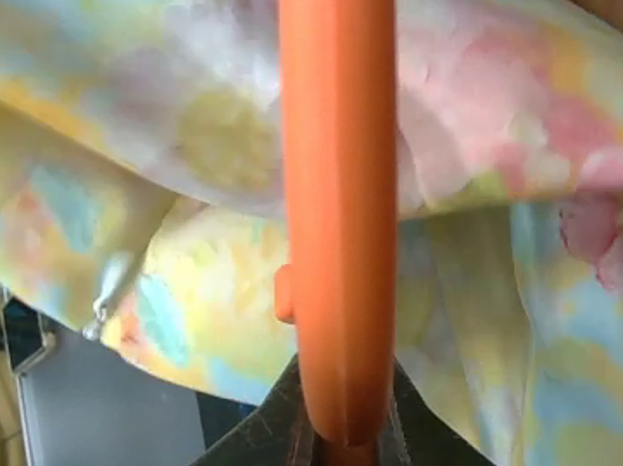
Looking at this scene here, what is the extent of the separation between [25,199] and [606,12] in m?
0.16

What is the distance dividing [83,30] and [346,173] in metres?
0.10

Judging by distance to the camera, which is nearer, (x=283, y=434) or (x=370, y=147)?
(x=370, y=147)

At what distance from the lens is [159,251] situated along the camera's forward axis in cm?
16.8

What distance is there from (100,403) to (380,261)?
49.1 centimetres

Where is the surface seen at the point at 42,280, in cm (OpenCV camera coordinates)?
(-6.5, 1.2, 16.8)

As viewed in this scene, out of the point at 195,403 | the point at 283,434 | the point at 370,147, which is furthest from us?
the point at 195,403

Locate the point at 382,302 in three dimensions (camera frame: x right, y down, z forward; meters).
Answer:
(0.009, 0.009, 0.082)

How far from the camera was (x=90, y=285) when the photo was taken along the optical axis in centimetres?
16.8

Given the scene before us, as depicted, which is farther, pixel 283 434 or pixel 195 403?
pixel 195 403

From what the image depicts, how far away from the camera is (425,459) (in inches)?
3.32

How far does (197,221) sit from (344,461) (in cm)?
9.0

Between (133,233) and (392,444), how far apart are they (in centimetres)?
9.8

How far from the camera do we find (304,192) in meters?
0.08

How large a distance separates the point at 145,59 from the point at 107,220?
0.04 meters

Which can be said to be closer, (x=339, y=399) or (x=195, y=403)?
(x=339, y=399)

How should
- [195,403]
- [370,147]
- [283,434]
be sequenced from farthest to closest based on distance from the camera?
1. [195,403]
2. [283,434]
3. [370,147]

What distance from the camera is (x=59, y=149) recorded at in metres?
0.16

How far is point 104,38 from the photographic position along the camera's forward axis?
0.507 ft

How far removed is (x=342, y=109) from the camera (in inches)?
2.84

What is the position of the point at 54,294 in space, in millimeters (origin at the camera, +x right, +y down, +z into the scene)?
(-63, 15, 169)

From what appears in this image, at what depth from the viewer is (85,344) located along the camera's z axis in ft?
1.79

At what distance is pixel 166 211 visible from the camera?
170 mm
